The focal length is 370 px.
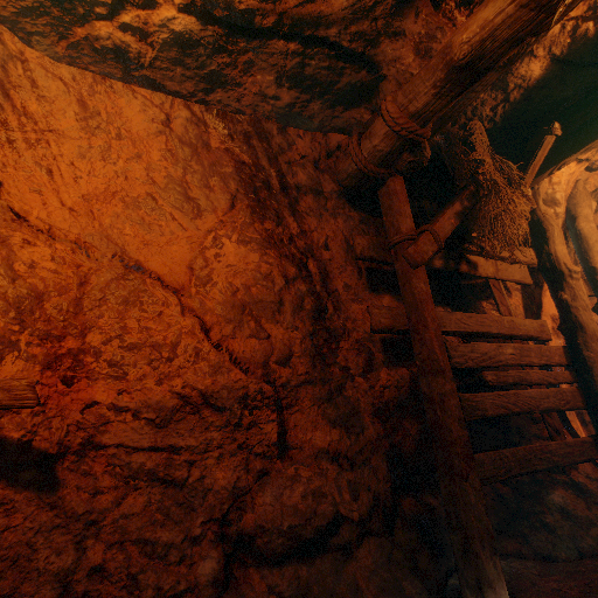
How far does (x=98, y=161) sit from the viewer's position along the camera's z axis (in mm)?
3138

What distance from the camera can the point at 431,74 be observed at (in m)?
2.99

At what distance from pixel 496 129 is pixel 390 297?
2.39 meters

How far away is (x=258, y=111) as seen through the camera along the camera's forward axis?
12.9 feet

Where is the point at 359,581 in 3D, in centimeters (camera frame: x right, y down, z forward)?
(43, 204, 259)

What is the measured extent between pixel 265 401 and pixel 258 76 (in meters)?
2.96

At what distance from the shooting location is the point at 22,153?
282 cm

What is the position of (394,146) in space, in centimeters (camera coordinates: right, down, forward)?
(82, -133, 347)

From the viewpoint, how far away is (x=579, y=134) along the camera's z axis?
15.1 feet

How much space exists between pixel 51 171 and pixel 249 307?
6.21ft

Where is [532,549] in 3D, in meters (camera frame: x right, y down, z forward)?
(2.30, 2.51, 3.72)

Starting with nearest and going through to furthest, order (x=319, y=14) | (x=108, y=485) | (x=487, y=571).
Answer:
(x=108, y=485) → (x=487, y=571) → (x=319, y=14)

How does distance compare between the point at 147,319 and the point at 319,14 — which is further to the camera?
the point at 319,14

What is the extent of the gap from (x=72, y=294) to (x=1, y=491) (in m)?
1.28

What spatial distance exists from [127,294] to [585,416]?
6.16 m

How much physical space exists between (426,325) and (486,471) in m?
1.36

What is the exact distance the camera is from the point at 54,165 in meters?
2.93

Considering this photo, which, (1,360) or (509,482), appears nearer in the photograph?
(1,360)

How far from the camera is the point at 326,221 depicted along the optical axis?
4074mm

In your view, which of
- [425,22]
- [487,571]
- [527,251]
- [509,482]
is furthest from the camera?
[527,251]

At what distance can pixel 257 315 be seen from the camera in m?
3.12

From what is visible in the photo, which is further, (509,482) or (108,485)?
(509,482)

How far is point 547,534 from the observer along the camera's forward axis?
3.75 meters
